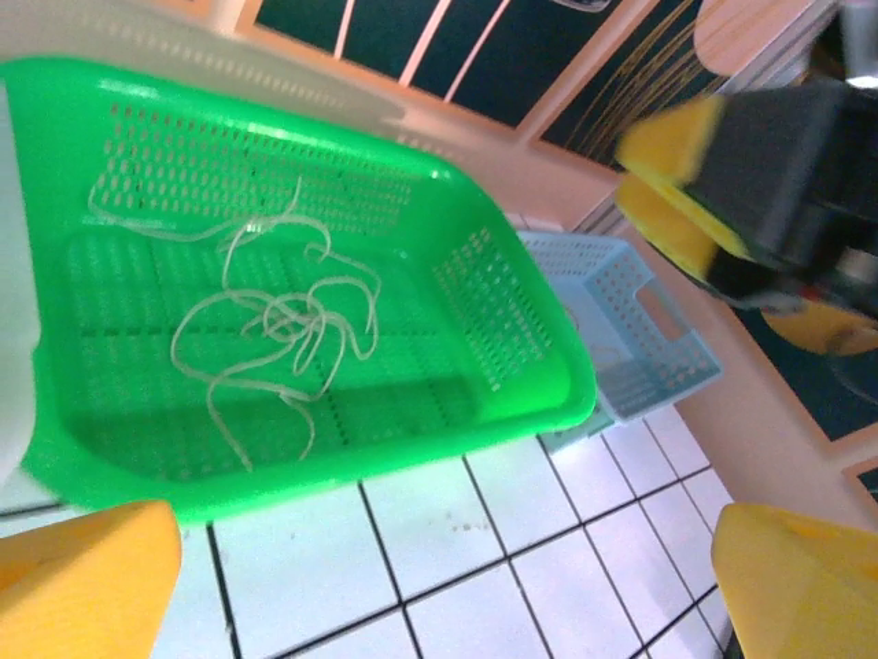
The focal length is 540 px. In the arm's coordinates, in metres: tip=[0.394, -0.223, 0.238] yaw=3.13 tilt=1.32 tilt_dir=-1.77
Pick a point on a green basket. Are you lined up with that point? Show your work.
Green basket: pixel (345, 460)
Where the gripper would land if lowered vertically: below the picture
Error right in the picture ≈ 0.035 m
Error up in the picture ≈ 0.092 m
Picture right, in the arm's axes = (cos(yaw), sin(yaw)) = (cos(3.13), sin(3.13)) = (-1.000, 0.012)
Picture up, in the arm's axes = (-sin(yaw), cos(yaw)) = (-0.012, -1.000)
Move = error right × picture right + error up × picture up = 0.035 × (-1.000, 0.012) + 0.092 × (-0.012, -1.000) = (-0.036, -0.092) m
Goal = tip + move = (0.394, -0.223) + (-0.036, -0.092) = (0.358, -0.315) m
Length of the move = √((-0.036)² + (-0.092)²) = 0.099 m
Lined up (within 0.02 m)? 0.099 ≥ 0.02, so no
